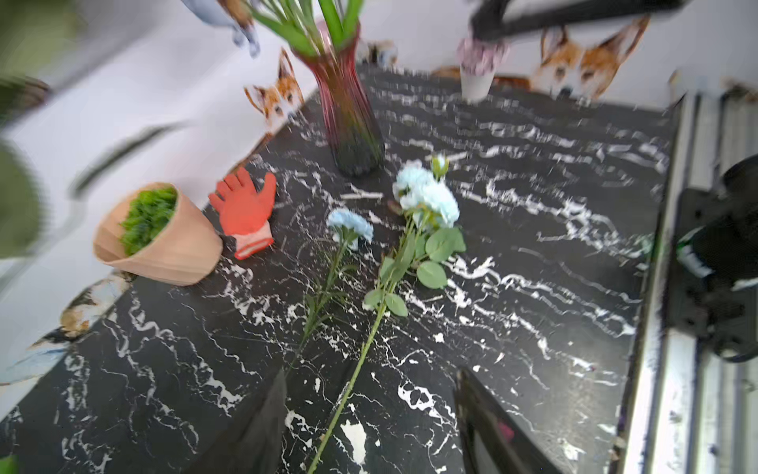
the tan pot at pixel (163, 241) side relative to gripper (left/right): left
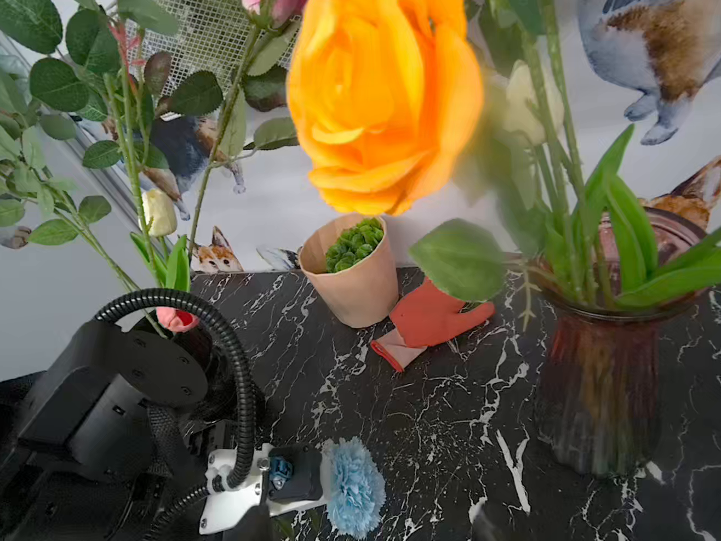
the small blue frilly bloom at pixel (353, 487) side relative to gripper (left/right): left
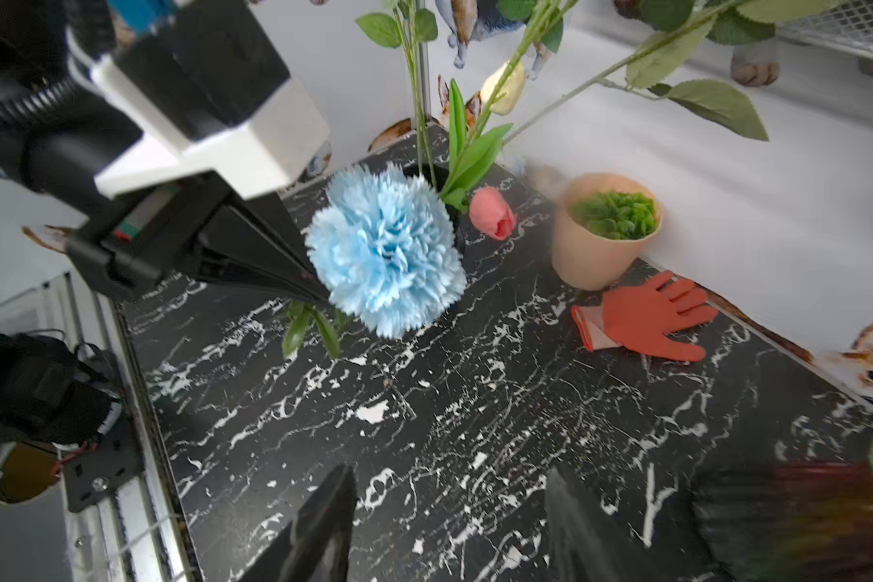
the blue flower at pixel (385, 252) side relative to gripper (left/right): left
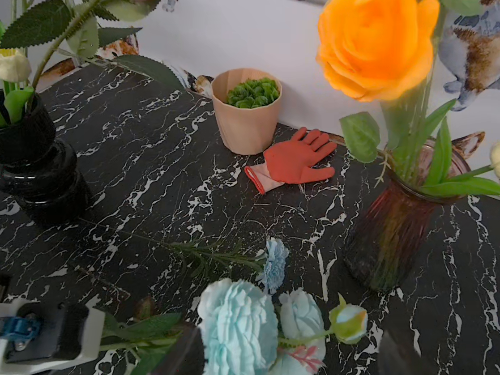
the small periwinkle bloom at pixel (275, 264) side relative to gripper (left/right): left
